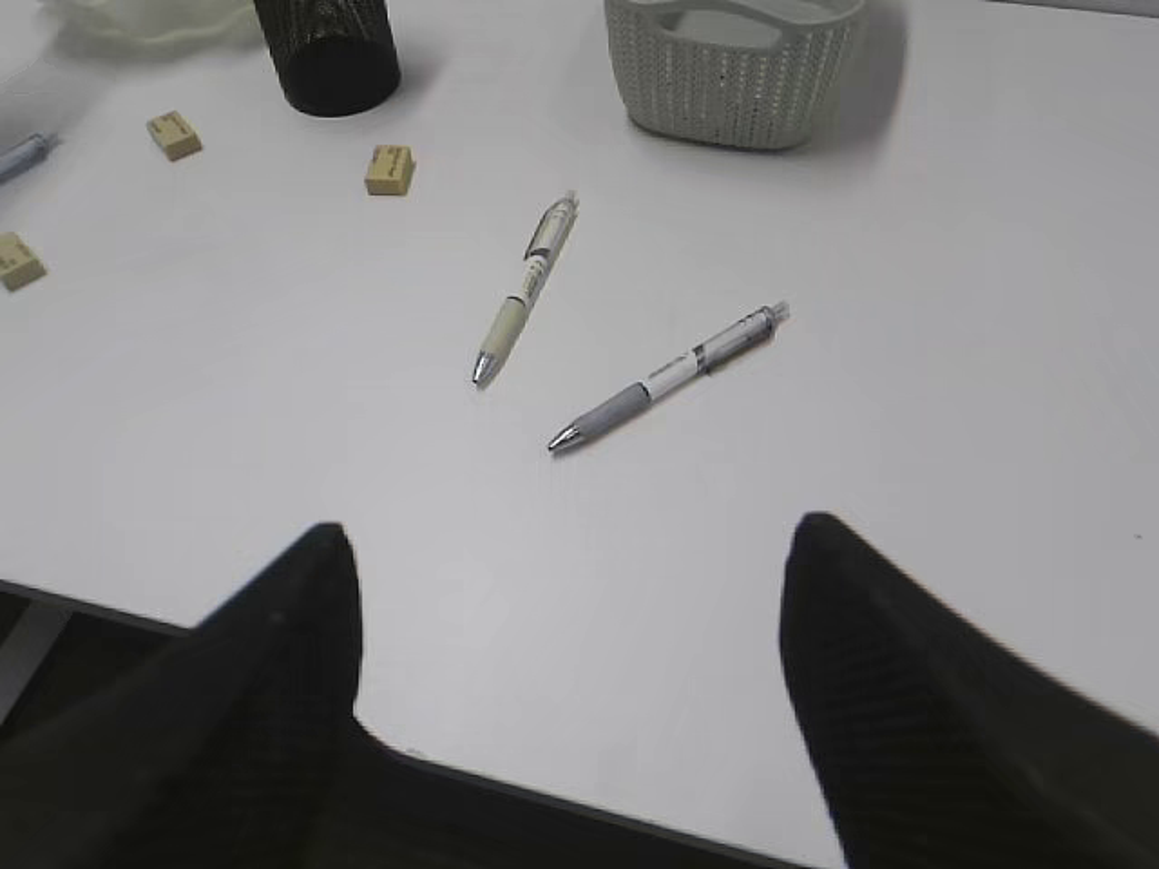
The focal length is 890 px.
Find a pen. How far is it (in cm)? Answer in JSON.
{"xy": [701, 361], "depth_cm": 42.1}
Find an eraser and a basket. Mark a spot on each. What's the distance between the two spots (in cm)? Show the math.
Eraser: at (392, 167), depth ~ 51.2 cm
Basket: at (743, 73), depth ~ 47.7 cm
Gap in the image plane ~ 20.0 cm
Depth gap = 51.2 - 47.7 = 3.5 cm
Total distance = sqrt(gap in the image plane**2 + depth gap**2) = sqrt(20.0**2 + 3.5**2) = 20.3 cm
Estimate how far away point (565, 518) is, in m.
0.38
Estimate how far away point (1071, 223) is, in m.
0.48
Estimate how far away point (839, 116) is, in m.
0.54
